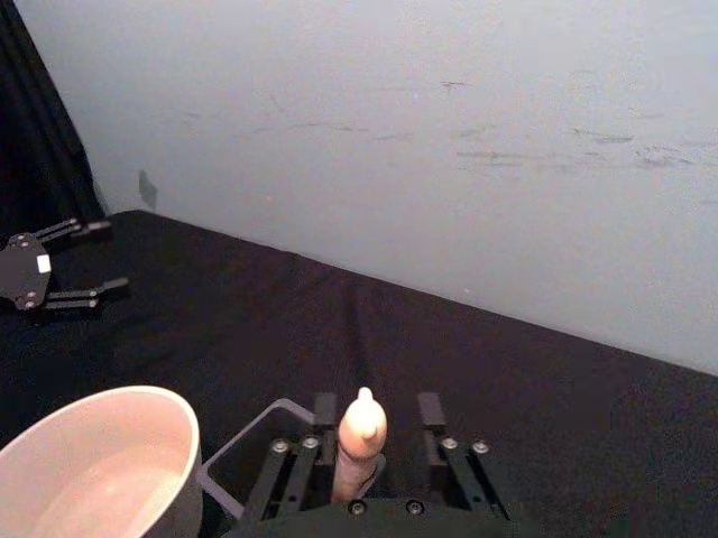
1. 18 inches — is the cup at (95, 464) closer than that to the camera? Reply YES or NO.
YES.
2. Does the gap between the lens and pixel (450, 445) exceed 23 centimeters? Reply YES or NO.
NO.
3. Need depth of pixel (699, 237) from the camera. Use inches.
12.4 inches, roughly.
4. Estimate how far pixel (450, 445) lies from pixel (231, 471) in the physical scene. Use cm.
10.3 centimeters
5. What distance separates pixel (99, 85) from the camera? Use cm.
Somewhere near 73.9 centimeters.
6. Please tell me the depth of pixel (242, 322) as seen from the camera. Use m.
About 0.484 meters from the camera.
